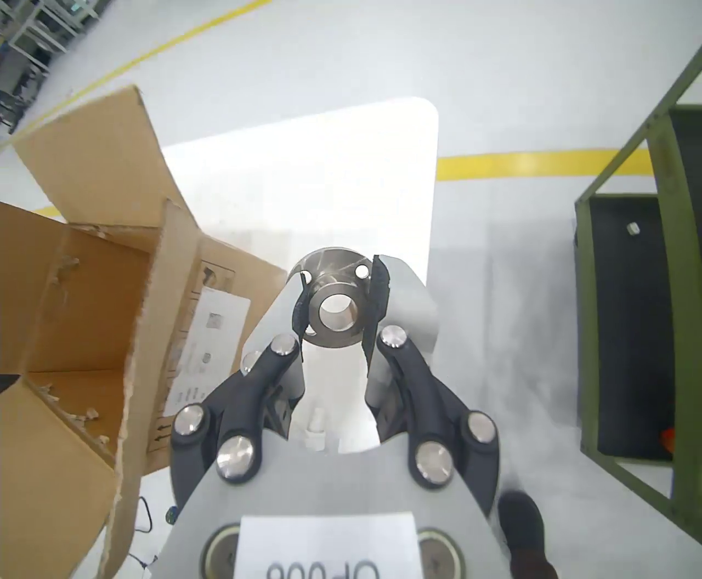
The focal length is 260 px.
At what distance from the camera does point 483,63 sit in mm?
1014

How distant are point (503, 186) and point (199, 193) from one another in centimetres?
94.6

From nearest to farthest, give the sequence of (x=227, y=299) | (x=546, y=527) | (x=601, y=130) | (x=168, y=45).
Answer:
(x=227, y=299) < (x=546, y=527) < (x=601, y=130) < (x=168, y=45)

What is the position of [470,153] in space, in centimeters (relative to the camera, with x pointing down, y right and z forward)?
(-48.5, 48.7, 95.9)

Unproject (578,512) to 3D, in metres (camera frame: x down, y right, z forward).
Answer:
(0.626, 0.647, 0.630)

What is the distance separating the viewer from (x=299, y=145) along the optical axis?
1.425ft

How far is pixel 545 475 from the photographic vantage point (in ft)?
2.229

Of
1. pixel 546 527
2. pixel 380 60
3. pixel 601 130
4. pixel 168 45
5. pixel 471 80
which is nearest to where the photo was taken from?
pixel 546 527

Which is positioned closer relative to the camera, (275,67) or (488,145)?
(488,145)

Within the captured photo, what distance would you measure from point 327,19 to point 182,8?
1.648 meters

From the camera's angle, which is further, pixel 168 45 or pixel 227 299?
pixel 168 45

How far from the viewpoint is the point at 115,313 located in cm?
44.5

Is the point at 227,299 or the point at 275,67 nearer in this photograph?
the point at 227,299

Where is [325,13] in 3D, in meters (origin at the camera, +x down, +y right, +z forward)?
(-1.518, -0.087, 1.386)

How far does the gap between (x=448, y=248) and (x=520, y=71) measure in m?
0.793

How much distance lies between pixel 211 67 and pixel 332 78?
0.967 m

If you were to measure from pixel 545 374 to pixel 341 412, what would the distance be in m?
0.739

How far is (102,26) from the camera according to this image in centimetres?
267.6

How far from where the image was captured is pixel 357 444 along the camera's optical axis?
0.309 m

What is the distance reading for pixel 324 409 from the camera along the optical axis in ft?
1.097

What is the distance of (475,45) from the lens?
104.4cm

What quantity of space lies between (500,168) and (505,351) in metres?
0.636

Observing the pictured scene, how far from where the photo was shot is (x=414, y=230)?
338 mm
